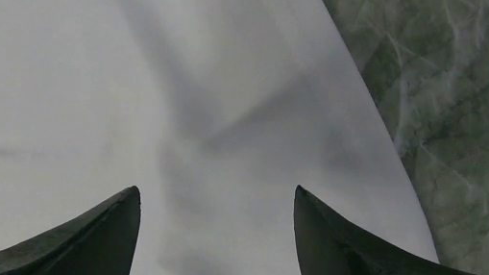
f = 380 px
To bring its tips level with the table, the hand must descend 3.1cm.
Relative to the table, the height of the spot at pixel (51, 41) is 0.0cm.
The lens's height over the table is 15.9cm.
